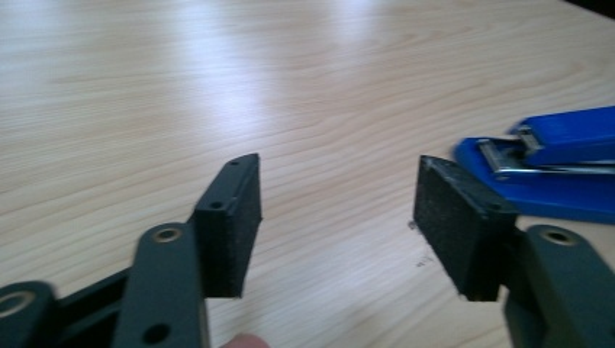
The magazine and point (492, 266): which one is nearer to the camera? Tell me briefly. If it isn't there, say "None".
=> None
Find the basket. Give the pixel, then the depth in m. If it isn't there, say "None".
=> None
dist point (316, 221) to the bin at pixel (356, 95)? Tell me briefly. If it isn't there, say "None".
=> None
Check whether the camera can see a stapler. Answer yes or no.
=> yes
